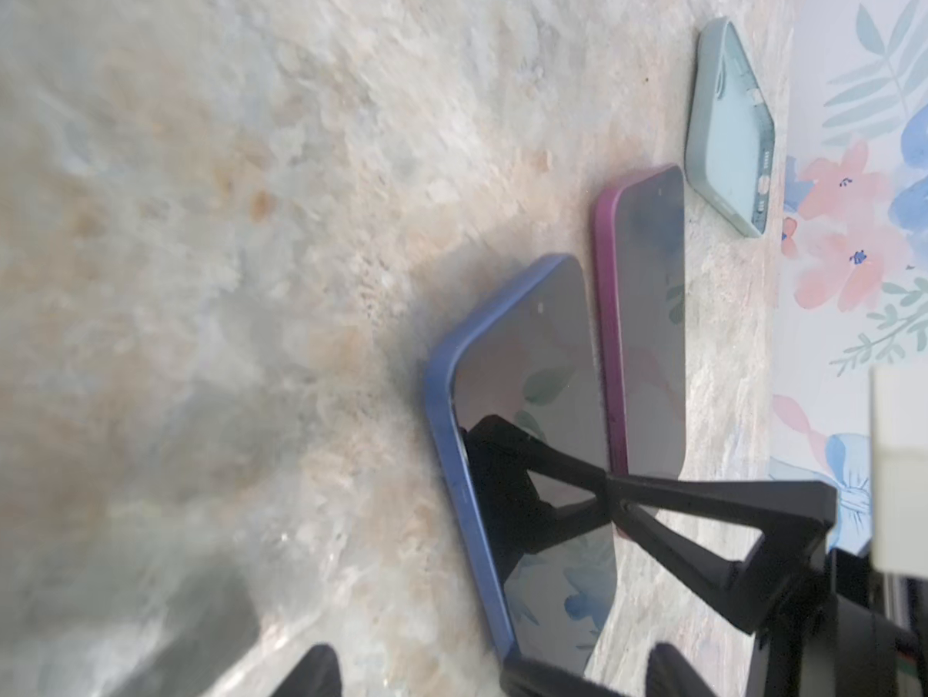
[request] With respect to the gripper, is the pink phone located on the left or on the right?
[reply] right
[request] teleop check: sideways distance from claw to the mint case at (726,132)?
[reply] right 13.0cm
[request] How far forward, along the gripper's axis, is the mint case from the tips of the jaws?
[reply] 24.1cm
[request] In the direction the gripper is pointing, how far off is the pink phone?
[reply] 13.4cm
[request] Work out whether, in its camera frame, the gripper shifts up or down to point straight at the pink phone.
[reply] up
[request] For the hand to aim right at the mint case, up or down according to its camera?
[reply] up
